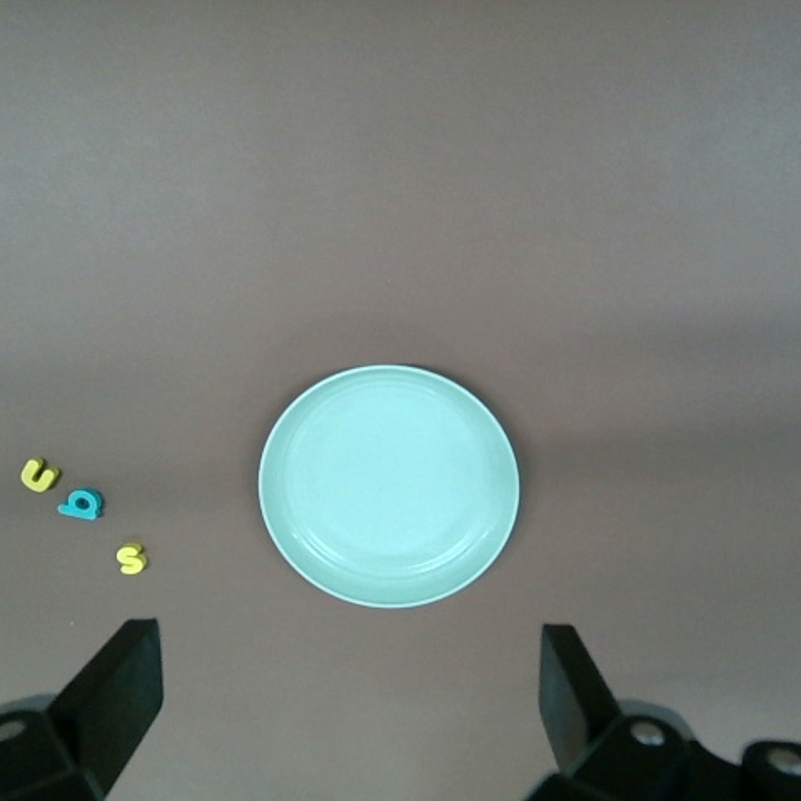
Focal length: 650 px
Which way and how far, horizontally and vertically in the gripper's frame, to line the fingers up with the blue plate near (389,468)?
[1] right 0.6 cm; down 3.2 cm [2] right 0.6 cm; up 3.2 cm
1
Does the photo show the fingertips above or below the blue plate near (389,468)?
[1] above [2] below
2
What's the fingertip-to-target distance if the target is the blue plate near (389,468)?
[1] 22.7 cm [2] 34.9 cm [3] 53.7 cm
2
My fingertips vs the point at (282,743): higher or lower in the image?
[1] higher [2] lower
1
